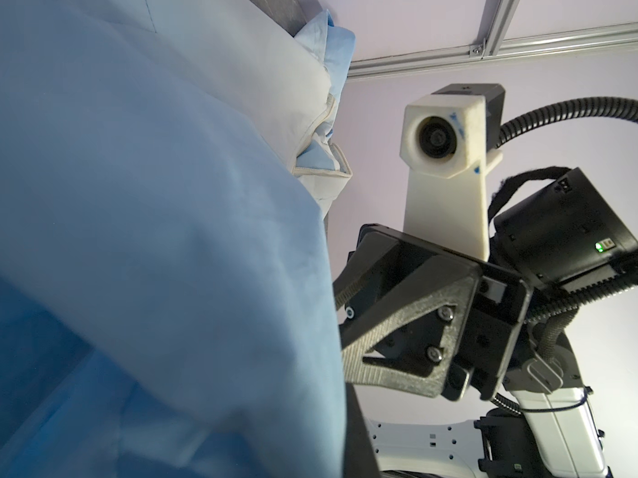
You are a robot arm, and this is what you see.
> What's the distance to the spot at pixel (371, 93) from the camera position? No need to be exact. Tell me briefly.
Depth: 82 centimetres.
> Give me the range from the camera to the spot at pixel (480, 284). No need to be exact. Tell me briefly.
Approximately 16 centimetres.
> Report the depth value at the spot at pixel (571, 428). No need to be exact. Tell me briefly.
About 30 centimetres from the camera.
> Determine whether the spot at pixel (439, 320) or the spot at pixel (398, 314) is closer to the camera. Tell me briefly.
The spot at pixel (398, 314) is nearer.
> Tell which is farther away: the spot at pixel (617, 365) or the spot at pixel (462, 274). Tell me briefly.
The spot at pixel (617, 365) is the farther one.
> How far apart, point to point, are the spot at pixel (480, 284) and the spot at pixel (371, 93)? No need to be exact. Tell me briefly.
Roughly 77 centimetres in a straight line.
